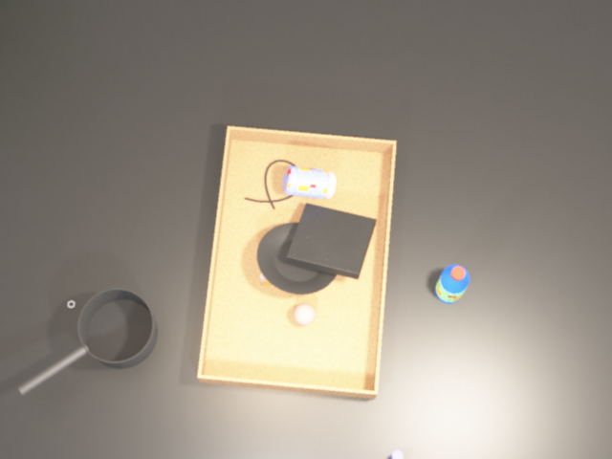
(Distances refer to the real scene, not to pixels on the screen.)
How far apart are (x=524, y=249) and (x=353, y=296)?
0.423 meters

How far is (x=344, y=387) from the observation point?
2.623 metres

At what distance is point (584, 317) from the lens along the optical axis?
2675mm

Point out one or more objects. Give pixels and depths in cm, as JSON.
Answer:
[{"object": "box", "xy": [331, 241], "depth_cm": 264.0}]

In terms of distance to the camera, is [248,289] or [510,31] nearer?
[248,289]

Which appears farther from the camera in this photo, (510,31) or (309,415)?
(510,31)

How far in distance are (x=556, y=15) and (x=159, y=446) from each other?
1437 millimetres

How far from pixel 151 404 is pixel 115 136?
661mm

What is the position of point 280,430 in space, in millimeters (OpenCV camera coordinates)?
(-57, 455, 2597)

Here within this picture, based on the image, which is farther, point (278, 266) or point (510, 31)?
point (510, 31)

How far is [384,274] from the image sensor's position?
2624mm

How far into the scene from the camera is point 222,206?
2.705 m

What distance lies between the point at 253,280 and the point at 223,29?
0.653m

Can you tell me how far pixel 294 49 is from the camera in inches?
112.69

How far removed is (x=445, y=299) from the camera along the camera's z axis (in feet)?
8.717

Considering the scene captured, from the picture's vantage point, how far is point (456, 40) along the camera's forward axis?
287.2cm

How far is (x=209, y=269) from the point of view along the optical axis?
8.865 feet

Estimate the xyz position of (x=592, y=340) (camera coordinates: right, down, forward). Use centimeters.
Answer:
(66.2, 25.8, 266.0)
